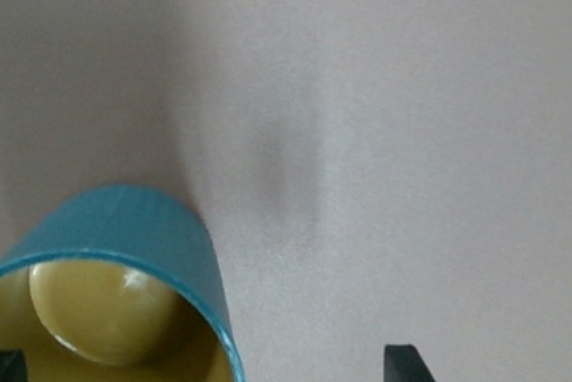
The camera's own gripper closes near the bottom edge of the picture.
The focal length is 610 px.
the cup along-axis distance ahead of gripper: 6.6 cm.
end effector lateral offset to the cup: Left 4.1 cm.
